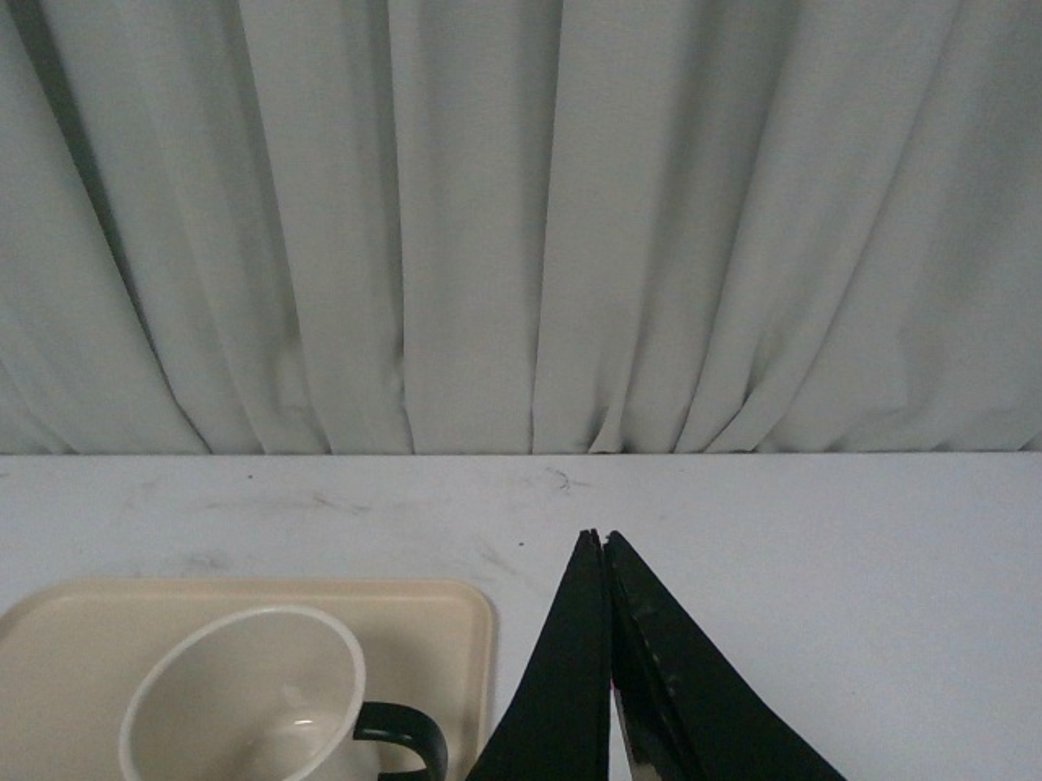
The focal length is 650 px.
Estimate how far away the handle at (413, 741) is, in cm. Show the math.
True size ≈ 3.4 cm
Endpoints: (365, 741), (445, 741)
Size in the image = 445 - 365 = 80 px
Distance = focal length * true size / size in the image = 650 * 3.4 / 80 = 27.6 cm
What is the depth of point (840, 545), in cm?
46.5
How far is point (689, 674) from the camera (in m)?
0.07
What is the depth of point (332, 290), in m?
0.44
